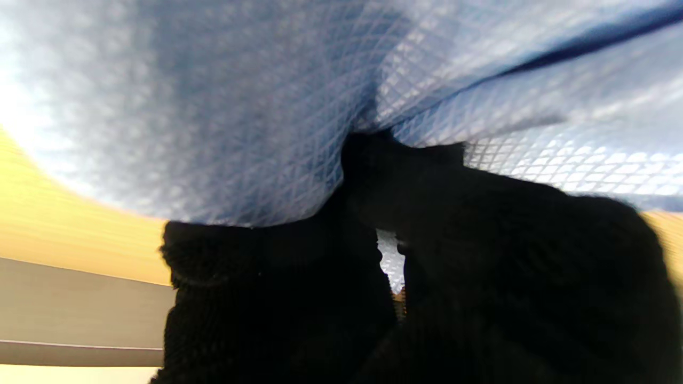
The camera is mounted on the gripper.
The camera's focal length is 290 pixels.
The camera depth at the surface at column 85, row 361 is 43 centimeters.
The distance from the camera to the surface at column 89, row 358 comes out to 44 centimeters.
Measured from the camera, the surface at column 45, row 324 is 43 centimeters away.
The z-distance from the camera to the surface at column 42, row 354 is 41 centimeters.
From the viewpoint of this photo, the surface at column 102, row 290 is 47 centimeters away.
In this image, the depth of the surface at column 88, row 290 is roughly 46 centimeters.
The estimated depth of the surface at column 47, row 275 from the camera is 44 centimeters.
